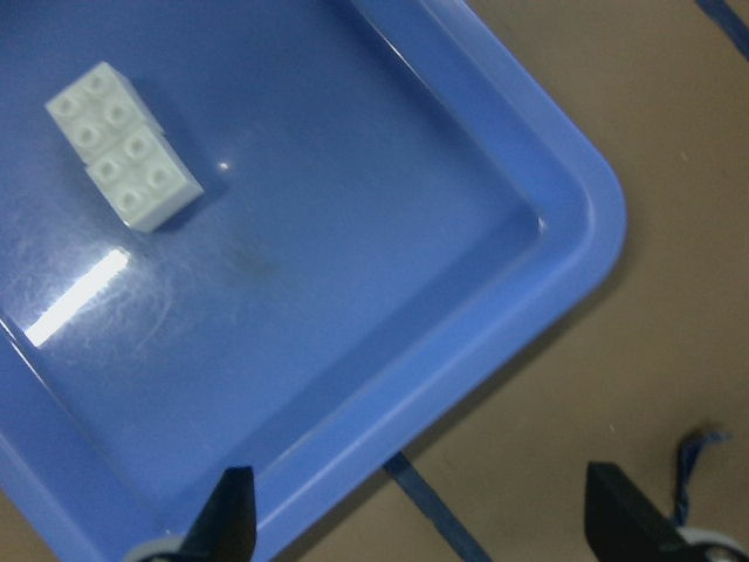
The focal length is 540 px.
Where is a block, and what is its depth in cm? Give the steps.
Position in the image: (144, 180)
Endpoints: (111, 204), (176, 154)
Span in the image = √((176 − 111)² + (204 − 154)²) = 82 px
Physical span ≈ 3.4 cm
Depth = focal length × physical span ÷ span in the image = 540 × 3.4 ÷ 82 = 22.4 cm
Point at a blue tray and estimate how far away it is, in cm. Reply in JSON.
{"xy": [404, 213], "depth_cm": 24.0}
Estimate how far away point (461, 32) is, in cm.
20.8
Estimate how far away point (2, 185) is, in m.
0.250
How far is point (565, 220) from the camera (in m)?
0.221
